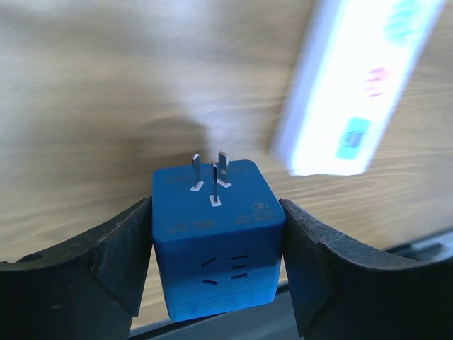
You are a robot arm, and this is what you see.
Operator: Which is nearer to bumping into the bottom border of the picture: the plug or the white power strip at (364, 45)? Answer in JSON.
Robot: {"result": "the plug"}
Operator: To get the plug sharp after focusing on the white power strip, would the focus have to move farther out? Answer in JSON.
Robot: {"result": "no"}
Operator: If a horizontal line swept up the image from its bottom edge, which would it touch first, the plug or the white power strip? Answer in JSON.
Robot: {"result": "the plug"}
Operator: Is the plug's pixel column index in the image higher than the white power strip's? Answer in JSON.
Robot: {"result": "no"}
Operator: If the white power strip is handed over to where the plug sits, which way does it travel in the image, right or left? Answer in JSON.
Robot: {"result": "left"}
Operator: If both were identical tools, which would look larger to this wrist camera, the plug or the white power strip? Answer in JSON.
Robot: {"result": "the plug"}
